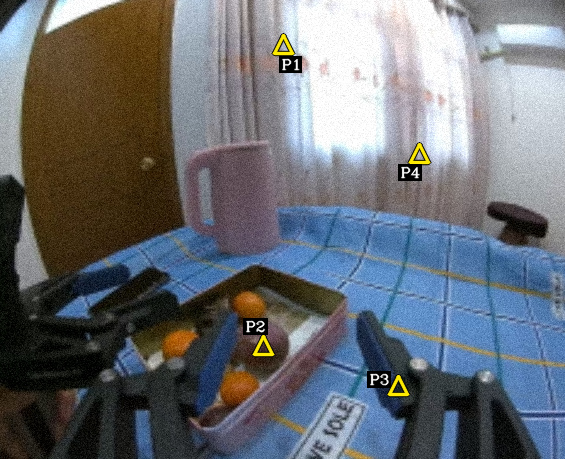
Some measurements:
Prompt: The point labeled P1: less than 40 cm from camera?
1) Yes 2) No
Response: 2

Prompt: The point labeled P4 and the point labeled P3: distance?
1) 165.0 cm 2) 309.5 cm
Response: 1

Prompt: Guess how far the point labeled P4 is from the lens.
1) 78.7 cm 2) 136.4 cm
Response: 2

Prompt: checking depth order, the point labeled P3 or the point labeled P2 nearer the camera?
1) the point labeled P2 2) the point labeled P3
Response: 2

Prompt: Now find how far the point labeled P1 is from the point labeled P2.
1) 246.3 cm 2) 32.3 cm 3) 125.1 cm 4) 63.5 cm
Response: 3

